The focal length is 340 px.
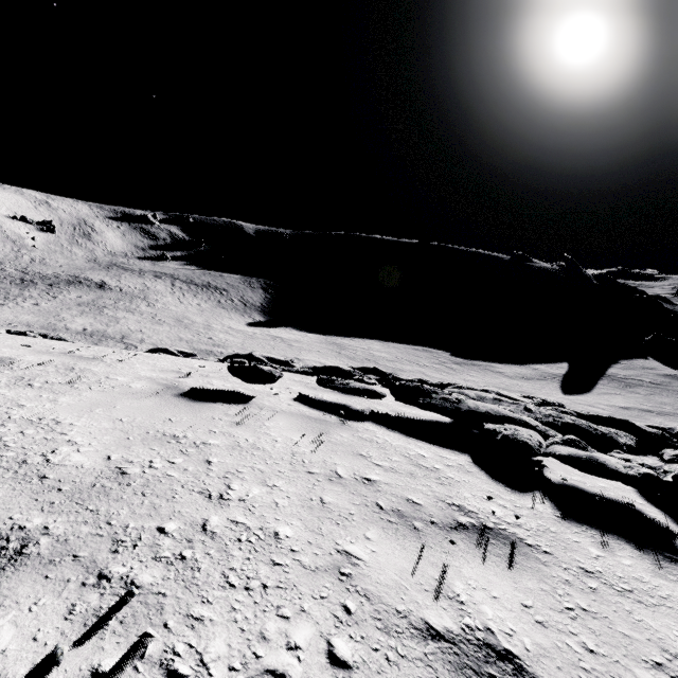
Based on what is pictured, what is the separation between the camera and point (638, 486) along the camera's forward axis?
3.01m

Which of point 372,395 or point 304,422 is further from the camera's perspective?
point 372,395

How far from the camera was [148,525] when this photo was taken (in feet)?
5.24

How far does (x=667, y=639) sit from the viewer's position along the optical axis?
5.07 feet

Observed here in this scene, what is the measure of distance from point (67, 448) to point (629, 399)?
4979 cm

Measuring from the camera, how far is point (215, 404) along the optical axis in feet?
12.7

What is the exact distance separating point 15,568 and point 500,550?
231 centimetres

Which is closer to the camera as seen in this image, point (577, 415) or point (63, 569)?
point (63, 569)

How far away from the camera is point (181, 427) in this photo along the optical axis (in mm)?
2959

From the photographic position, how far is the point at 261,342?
43625 mm

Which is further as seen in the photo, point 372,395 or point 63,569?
point 372,395

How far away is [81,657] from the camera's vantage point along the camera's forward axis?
3.21ft

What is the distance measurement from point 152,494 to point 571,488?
3789 millimetres

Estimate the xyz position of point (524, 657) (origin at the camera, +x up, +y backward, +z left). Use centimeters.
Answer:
(-121, -129, -71)

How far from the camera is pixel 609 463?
3.12 meters

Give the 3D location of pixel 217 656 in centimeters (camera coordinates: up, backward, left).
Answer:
(-99, -106, 38)

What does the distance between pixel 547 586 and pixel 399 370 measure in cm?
3938

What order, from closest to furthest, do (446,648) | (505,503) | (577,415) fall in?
(446,648) → (505,503) → (577,415)

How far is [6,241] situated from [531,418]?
97.4 metres

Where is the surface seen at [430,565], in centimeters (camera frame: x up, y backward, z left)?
(-115, -173, -47)

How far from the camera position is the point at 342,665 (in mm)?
1113

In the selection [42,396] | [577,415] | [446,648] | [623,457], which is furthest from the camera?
[577,415]

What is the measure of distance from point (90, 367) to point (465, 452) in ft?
16.6
